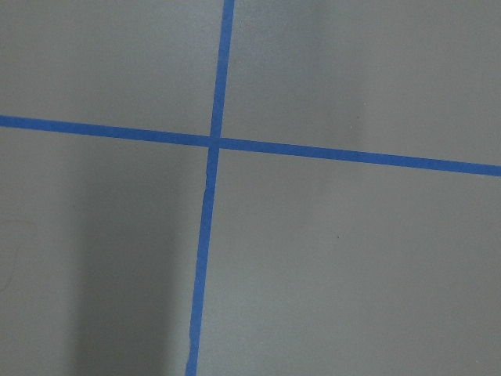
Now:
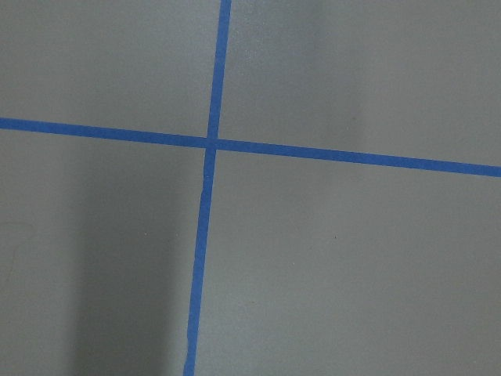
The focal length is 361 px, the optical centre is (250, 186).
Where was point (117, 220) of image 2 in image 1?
[119, 219]
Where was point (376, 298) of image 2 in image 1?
[379, 297]
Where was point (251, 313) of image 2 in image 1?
[254, 313]
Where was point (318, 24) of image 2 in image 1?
[322, 22]
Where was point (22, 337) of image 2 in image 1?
[24, 335]
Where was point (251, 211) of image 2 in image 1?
[254, 210]
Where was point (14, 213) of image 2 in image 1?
[16, 211]
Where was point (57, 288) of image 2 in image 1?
[59, 287]
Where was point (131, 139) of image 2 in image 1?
[133, 138]
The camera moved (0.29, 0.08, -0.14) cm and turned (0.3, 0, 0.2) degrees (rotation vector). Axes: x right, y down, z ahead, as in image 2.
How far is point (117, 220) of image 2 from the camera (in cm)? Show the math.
In image 1: (119, 219)
Lens distortion: small
Without the rotation = (119, 219) rotated by (-0.3, 0, -0.2) degrees = (119, 221)
Parallax in x = 119 - 117 = 2 px, too small to triangulate
Depth by eye ~ 33.2 cm
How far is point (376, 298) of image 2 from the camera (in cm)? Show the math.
In image 1: (379, 297)
Lens distortion: small
Without the rotation = (379, 297) rotated by (-0.3, 0, -0.2) degrees = (380, 299)
Parallax in x = 380 - 376 = 4 px, too small to triangulate
Depth by eye ~ 34.3 cm
